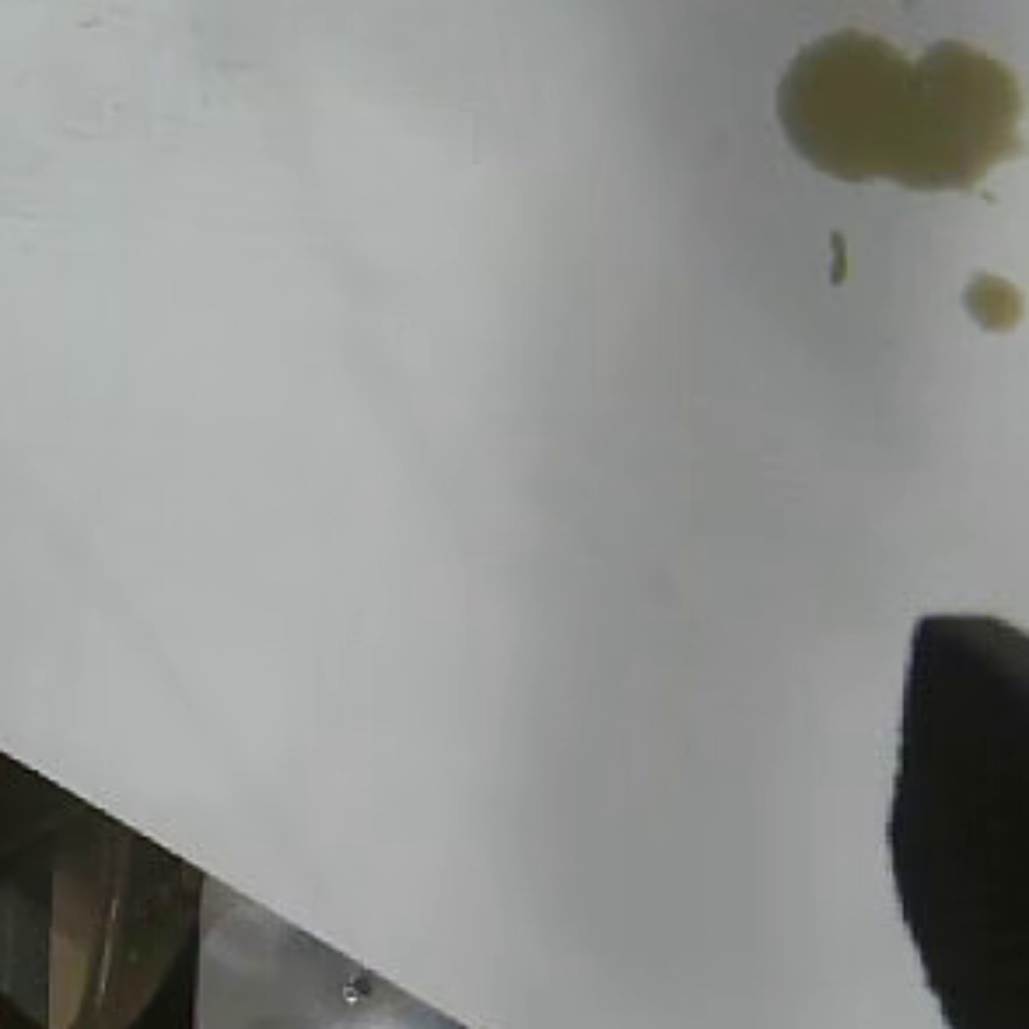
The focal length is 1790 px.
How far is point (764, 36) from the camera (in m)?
0.331
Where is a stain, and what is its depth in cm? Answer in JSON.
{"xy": [869, 113], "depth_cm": 32.1}
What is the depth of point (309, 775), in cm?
41.8
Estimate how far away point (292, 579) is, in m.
0.415
